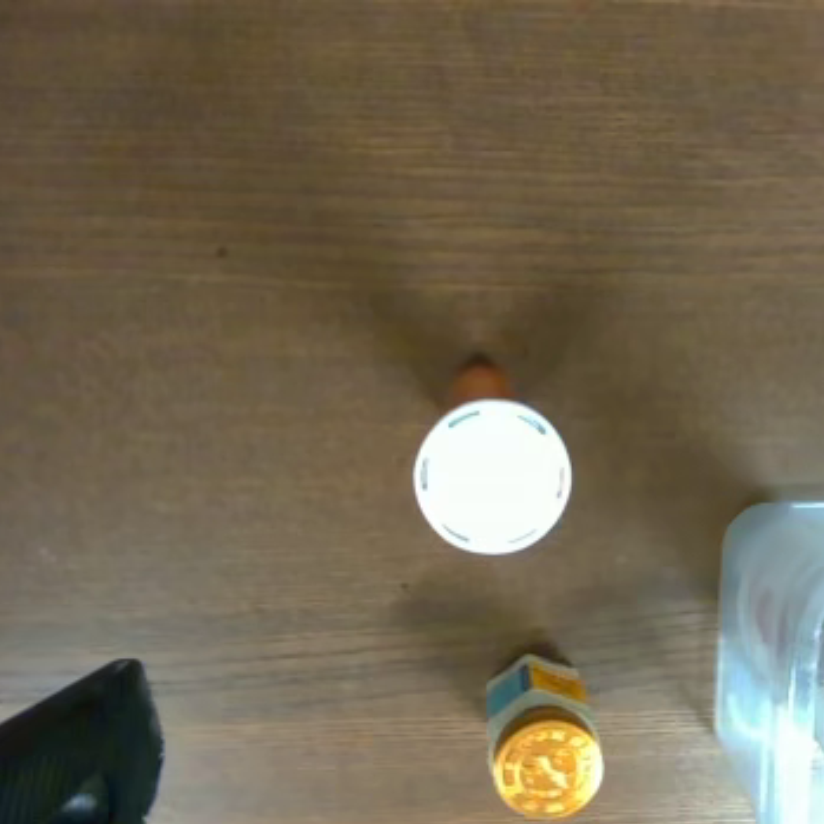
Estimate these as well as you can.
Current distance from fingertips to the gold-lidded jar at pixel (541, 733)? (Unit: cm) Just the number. 19.0
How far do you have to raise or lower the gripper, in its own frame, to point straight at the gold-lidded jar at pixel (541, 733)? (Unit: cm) down by 14.3
